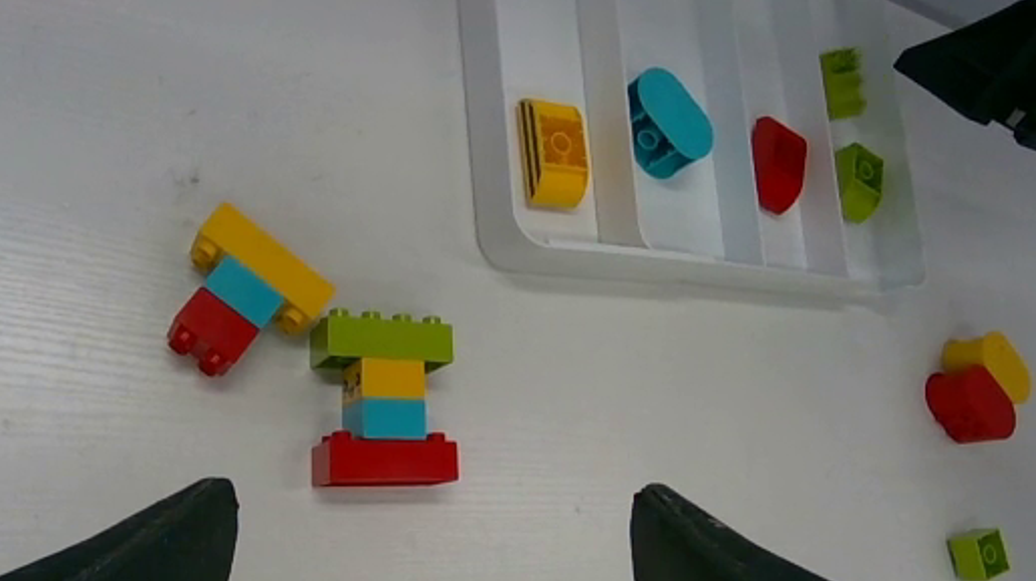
[request] Turned a quarter turn clockwise, would the red rounded brick at (962, 405) sit above the cyan rounded brick at (670, 121) in the picture?
[reply] no
[request] If the image were rotated by four quarter turns, would the yellow rounded brick at (992, 360) sit on the right or left?
[reply] right
[request] If this photo were flipped top-to-bottom, would the cyan rounded brick at (670, 121) appear to the right or left of the yellow rounded brick at (992, 360)?
[reply] left
[request] If the small green cube at (976, 555) tows the yellow-orange brick at (554, 151) behind it, which way is the pair heading in the image, left or right?
[reply] right
